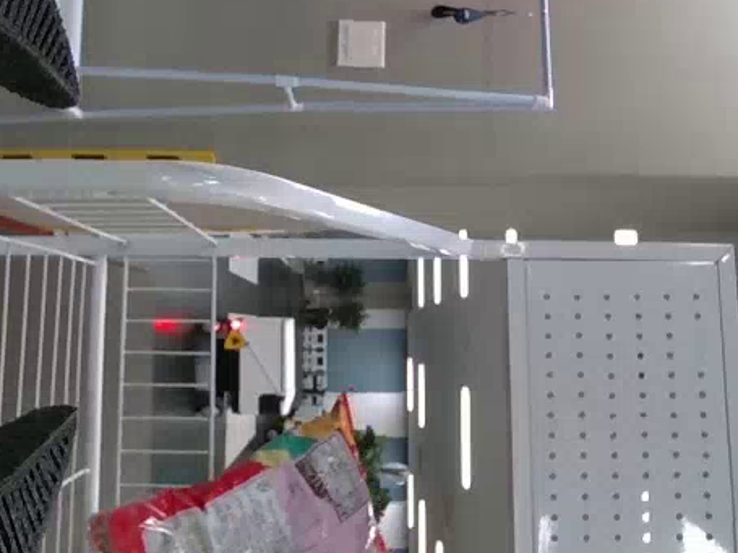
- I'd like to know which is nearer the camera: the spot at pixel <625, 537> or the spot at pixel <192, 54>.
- The spot at pixel <625, 537> is in front.
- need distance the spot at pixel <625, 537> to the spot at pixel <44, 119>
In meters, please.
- 1.56 m
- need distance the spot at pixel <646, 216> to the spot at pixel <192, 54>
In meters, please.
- 1.45 m or so.
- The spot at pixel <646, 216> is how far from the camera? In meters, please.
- I'd estimate 2.06 m.
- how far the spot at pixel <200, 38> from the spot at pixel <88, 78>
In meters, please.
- Looks like 0.30 m.
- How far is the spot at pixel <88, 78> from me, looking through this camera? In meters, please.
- Depth: 1.56 m.
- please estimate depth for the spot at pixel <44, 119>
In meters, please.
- I'd estimate 1.53 m.
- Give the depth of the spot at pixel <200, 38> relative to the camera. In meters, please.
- 1.59 m.
